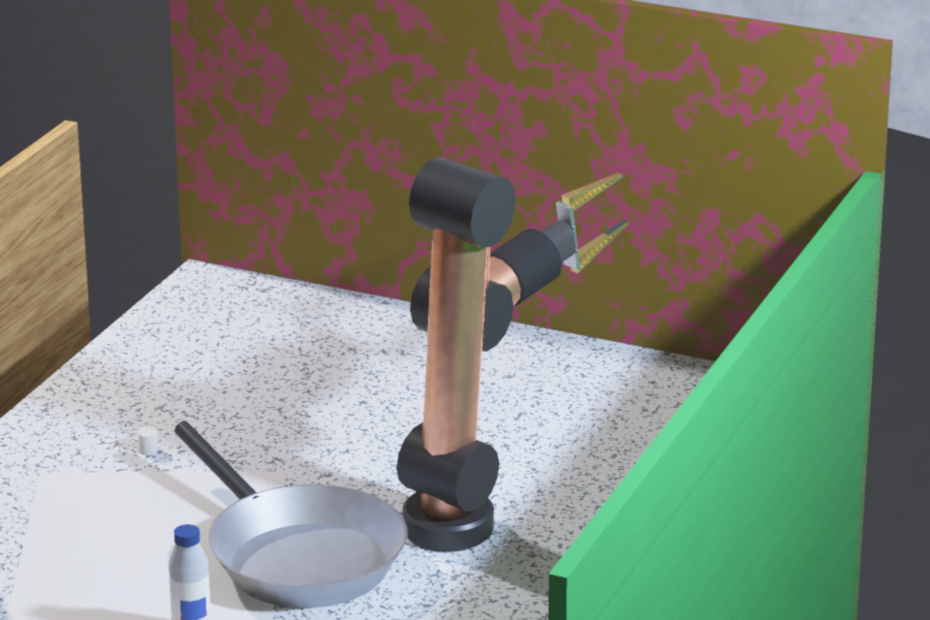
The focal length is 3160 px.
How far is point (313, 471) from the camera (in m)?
4.038
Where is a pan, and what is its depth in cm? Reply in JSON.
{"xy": [299, 537], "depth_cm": 388.3}
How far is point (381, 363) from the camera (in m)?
4.302
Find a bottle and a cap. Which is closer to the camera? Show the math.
Bottle: at (189, 576), depth ≈ 363.4 cm
Cap: at (147, 441), depth ≈ 406.6 cm
Compare the depths: 363.4 < 406.6
Closer: bottle
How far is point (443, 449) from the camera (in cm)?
382.1
